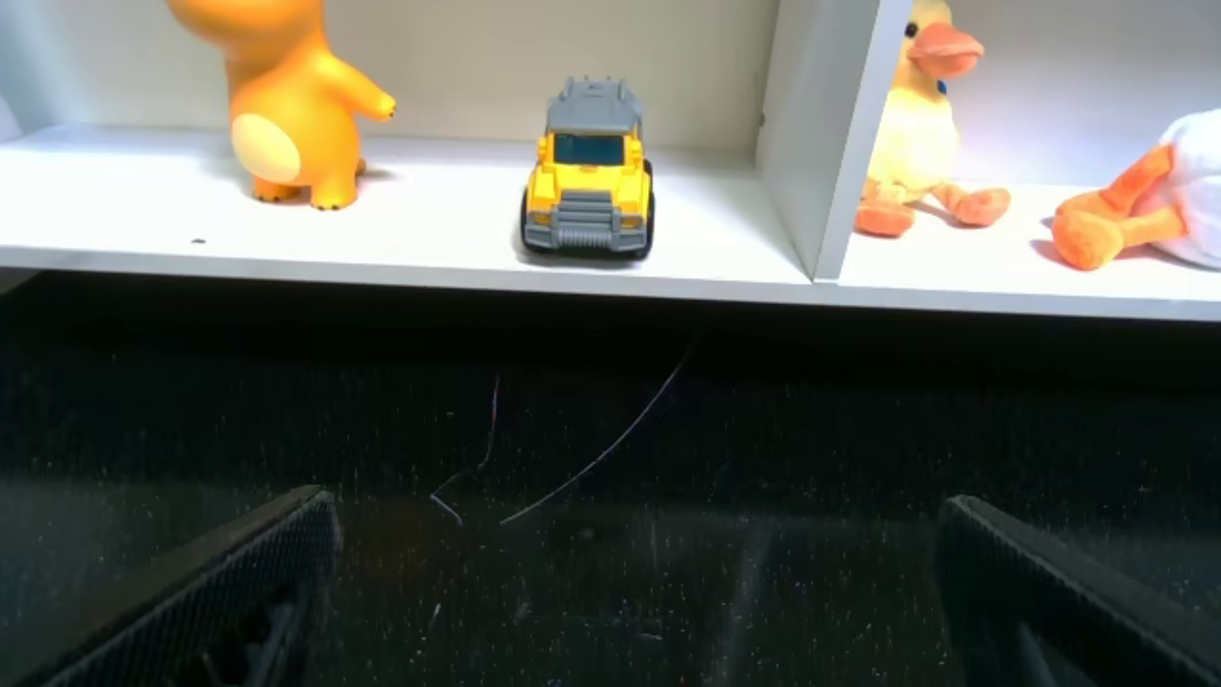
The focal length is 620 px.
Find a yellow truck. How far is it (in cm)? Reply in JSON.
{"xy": [586, 201], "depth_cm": 27.1}
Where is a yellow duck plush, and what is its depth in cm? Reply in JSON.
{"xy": [918, 132], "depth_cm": 33.9}
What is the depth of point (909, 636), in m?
0.244
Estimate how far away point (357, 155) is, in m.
0.347
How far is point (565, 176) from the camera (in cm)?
27.5
